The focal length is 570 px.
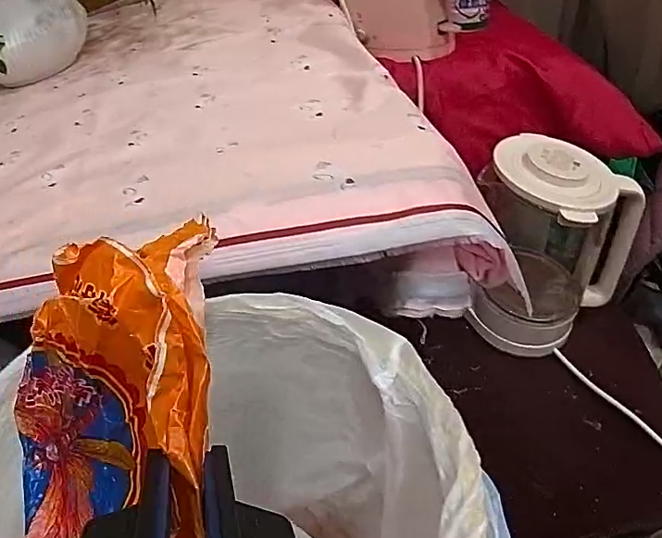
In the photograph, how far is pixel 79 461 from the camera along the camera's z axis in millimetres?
142

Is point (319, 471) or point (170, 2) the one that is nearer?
point (319, 471)

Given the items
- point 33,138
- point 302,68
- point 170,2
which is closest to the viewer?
point 33,138

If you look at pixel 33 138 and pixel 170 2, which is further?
pixel 170 2

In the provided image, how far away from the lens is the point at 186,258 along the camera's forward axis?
138mm

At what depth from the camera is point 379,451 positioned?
0.29 meters

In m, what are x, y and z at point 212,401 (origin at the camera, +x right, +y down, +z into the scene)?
(-0.072, 0.081, 0.341)

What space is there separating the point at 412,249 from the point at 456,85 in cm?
38.6

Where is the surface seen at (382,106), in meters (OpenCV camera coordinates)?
(0.045, -0.128, 0.448)

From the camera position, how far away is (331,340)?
29.6 centimetres

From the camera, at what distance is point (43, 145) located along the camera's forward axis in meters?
0.47

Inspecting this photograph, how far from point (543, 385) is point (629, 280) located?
210mm

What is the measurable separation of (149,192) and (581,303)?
19.30 inches

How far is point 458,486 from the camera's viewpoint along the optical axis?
0.719 ft

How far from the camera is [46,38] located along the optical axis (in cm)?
59.0

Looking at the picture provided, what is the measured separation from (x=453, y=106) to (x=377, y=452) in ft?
1.53

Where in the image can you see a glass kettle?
(555, 240)

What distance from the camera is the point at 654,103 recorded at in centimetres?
85.6
